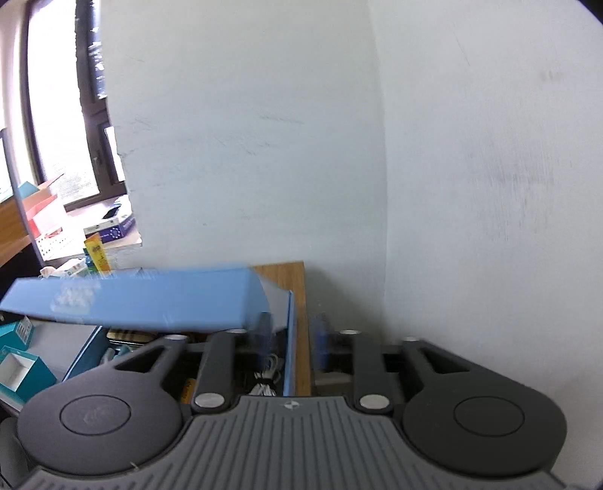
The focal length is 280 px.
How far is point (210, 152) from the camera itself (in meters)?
0.53

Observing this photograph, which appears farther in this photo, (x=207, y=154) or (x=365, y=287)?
(x=365, y=287)

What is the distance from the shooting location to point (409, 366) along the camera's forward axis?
0.241ft

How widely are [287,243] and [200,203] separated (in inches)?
8.23

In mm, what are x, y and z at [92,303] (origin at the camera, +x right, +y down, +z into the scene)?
(-165, 41, 186)

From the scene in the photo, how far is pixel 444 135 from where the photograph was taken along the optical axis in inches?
11.19

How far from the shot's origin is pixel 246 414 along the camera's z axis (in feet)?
0.17

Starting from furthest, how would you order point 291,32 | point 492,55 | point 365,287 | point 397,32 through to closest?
1. point 365,287
2. point 291,32
3. point 397,32
4. point 492,55

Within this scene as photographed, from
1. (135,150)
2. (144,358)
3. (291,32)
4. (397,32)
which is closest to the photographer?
(144,358)

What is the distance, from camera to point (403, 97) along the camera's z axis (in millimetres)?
374

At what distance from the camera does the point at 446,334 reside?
34.9 cm

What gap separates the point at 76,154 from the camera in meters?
1.37

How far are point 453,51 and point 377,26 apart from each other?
10.47 inches

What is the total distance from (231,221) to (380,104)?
39.1 cm

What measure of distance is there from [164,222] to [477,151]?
0.61m

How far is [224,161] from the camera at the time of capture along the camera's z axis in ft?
1.76

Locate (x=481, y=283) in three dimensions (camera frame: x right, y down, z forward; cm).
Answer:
(19.8, 3.1, 25.2)

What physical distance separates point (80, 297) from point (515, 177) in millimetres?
379

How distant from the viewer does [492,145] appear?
197mm

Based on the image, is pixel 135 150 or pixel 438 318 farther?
pixel 135 150

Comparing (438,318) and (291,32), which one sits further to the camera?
(291,32)

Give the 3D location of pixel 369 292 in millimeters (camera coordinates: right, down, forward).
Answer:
(182, 94, 675)

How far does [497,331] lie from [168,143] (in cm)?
63.2
